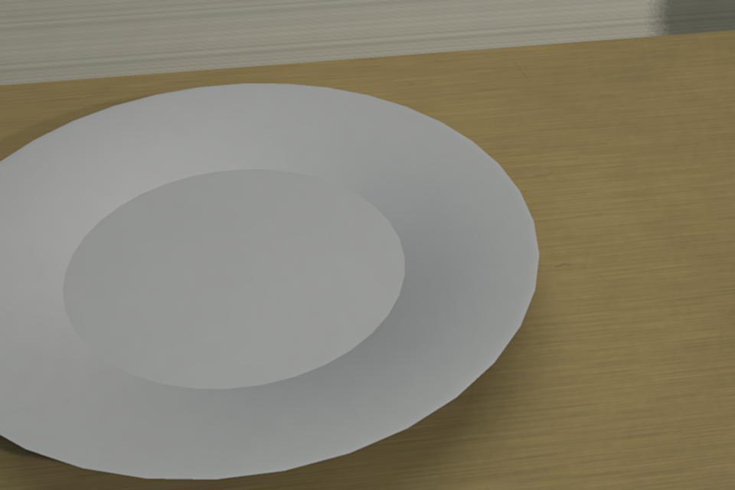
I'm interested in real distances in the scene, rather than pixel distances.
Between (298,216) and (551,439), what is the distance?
12.4 cm

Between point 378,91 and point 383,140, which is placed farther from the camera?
point 378,91

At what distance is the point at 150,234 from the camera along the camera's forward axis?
350 mm

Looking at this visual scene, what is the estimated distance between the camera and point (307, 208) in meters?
0.361

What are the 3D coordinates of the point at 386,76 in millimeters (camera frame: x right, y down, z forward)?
(8, -73, 442)

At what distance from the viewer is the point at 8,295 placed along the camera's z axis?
0.317 metres

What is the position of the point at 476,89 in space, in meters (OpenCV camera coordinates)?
(0.046, -0.066, 0.432)

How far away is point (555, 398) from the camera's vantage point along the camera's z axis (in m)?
0.294

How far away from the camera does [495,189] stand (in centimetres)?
34.9

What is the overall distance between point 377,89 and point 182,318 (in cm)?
15.9

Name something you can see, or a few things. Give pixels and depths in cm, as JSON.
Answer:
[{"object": "plate", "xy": [249, 279], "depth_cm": 33.1}]

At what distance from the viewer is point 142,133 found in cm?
38.5

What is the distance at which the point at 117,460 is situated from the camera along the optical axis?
0.847 ft

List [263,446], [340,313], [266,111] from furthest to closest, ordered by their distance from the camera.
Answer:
1. [266,111]
2. [340,313]
3. [263,446]

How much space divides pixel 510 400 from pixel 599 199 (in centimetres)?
10.6

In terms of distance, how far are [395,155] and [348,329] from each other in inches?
3.39

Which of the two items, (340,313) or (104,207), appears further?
(104,207)

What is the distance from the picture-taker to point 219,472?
0.835 feet
